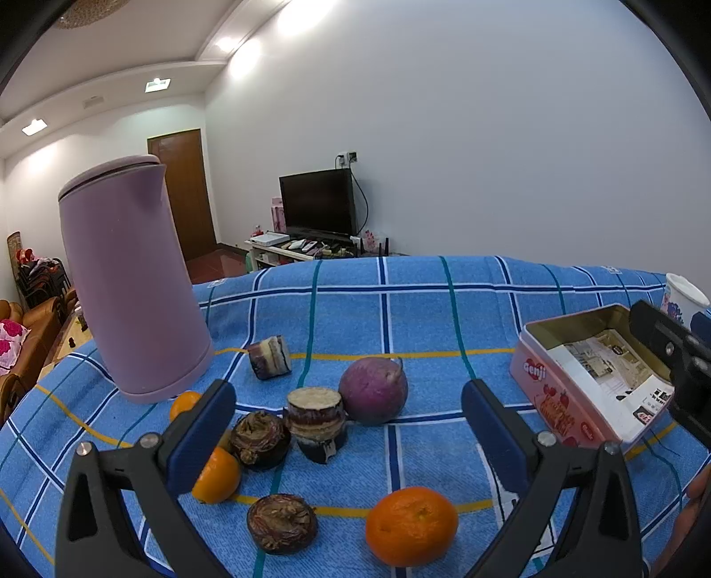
What distance is there between the spot at (371, 99) and the spot at (289, 163)? In cm, please. Digits only.
100.5
What distance is there between the spot at (299, 277) and the spot at (308, 330)? In cm, please. Digits only.
7.2
What distance is there between the spot at (310, 159) and the spot at (124, 230)? In cm, please. Digits only.
203.7
Is the spot at (124, 230) more remote from the camera than the spot at (310, 159)?
No.
Tell me how far into the scene the spot at (371, 99) sits, measured from the camera. In cm, please. Digits only.
132.6
Please report how much more distance separates the camera from the spot at (289, 163) than from the spot at (308, 330). In cm, please. Digits only.
180.3
Depth of the spot at (299, 277) from the viewer? In cm, please. Digits only.
32.5
Depth of the spot at (297, 530) from the viewer? In cm, please. Digits only.
10.5
